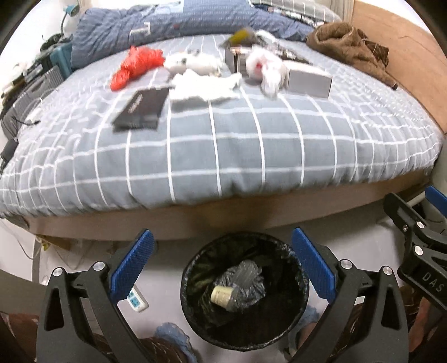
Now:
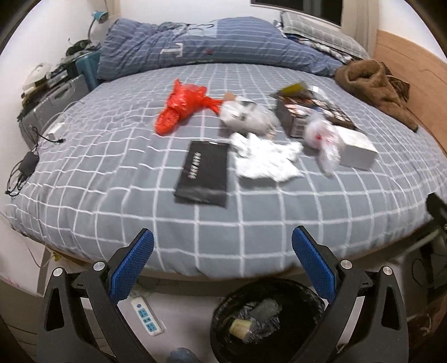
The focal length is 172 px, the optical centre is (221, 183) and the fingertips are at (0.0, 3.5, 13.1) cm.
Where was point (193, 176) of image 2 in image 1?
[132, 110]
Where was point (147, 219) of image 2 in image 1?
[90, 153]
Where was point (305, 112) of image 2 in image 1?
[248, 51]
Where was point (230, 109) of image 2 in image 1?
[175, 57]
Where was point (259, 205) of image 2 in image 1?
[188, 123]
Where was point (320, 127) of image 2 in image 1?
[259, 55]
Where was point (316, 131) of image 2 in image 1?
[256, 61]
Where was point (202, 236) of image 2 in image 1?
[132, 157]
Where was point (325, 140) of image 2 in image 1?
[265, 66]
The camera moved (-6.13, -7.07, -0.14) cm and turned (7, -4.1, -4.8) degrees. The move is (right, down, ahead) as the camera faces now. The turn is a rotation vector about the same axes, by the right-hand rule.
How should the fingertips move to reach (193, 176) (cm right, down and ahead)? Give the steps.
In image 1: (132, 110)
Lens distortion: too large to triangulate
Depth by eye ≈ 20.7 cm
Right of the camera = (x − centre x) × depth ÷ focal length = (193 − 221) × 20.7 ÷ 172 = -3.4 cm
Down from the camera = (y − centre y) × depth ÷ focal length = (176 − 183) × 20.7 ÷ 172 = -0.8 cm
From the fingertips = (right, down, depth) − fingertips = (-3.4, -0.8, 20.7) − (0.0, 3.5, 13.1) = (-3.4, -4.3, 7.6) cm
Is that point where the fingertips would close? no
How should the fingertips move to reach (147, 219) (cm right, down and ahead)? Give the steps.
In image 1: (90, 153)
Lens distortion: too large to triangulate
Depth by eye ≈ 18.1 cm
Right of the camera ≈ -8.5 cm
Down from the camera ≈ 4.1 cm
From the fingertips = (right, down, depth) − fingertips = (-8.5, 4.1, 18.1) − (0.0, 3.5, 13.1) = (-8.5, 0.6, 5.0) cm
Is that point where the fingertips would close? no
